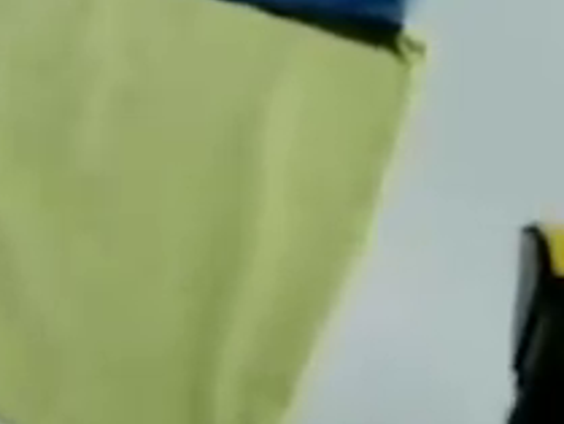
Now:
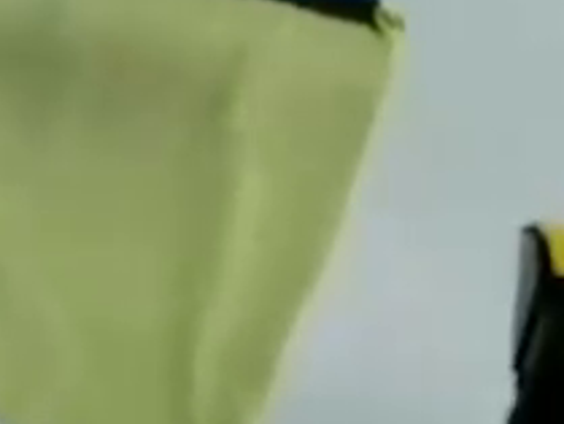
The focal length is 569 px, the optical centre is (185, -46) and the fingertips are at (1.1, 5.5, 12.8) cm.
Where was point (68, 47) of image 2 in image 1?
[88, 57]
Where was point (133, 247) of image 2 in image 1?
[152, 258]
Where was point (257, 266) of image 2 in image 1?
[278, 282]
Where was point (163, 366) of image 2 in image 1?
[181, 379]
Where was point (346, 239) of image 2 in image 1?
[365, 257]
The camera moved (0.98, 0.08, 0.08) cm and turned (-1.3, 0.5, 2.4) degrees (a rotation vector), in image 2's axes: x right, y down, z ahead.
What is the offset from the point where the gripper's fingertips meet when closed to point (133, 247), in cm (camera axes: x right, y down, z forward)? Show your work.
In image 1: (152, 258)
Lens distortion: too large to triangulate
Depth by eye: about 18.8 cm
Right of the camera: about -1.9 cm
Down from the camera: about 10.7 cm
From the fingertips = (right, down, depth) - fingertips = (-1.9, 10.7, 18.8) - (1.1, 5.5, 12.8) = (-3.0, 5.2, 6.0) cm
Is that point where the fingertips would close? no
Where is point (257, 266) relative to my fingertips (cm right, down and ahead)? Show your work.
In image 1: (278, 282)
Lens distortion: too large to triangulate
Depth by eye: about 17.7 cm
Right of the camera: about 2.5 cm
Down from the camera: about 10.9 cm
From the fingertips = (right, down, depth) - fingertips = (2.5, 10.9, 17.7) - (1.1, 5.5, 12.8) = (1.4, 5.4, 4.9) cm
Is that point where the fingertips would close? no
